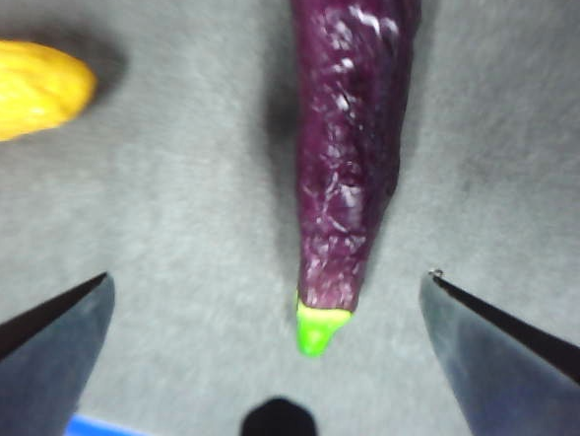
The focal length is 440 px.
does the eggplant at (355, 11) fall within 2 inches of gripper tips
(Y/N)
N

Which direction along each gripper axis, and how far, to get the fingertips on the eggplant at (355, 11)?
right: 1.0 inches, up: 3.0 inches, forward: 1.0 inches

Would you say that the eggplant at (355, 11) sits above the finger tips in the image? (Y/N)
Y

